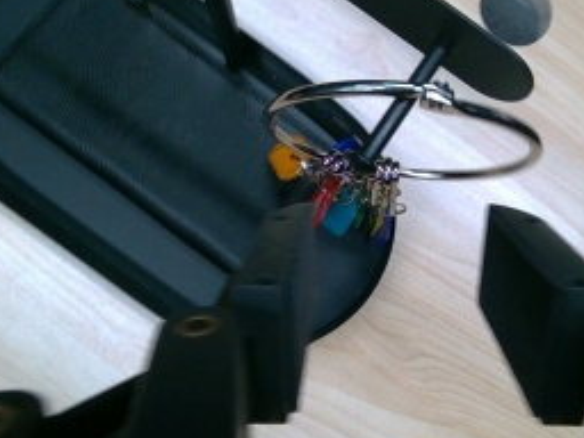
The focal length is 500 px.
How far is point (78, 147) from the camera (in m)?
0.287
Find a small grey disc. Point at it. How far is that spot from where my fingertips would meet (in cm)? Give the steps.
Where the fingertips would meet: pixel (396, 256), depth ≈ 11.2 cm
Small grey disc: pixel (514, 7), depth ≈ 32.9 cm
Forward = object depth − fingertip depth = 32.9 − 11.2 = 21.7 cm
Right of the fingertips ≈ 9.6 cm
Down from the fingertips ≈ -15.3 cm
Total distance = √(forward² + right² + down²) = √(21.7² + 9.6² + (-15.3)²) = 28.2 cm
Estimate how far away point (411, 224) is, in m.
0.315
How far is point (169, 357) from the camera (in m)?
0.065
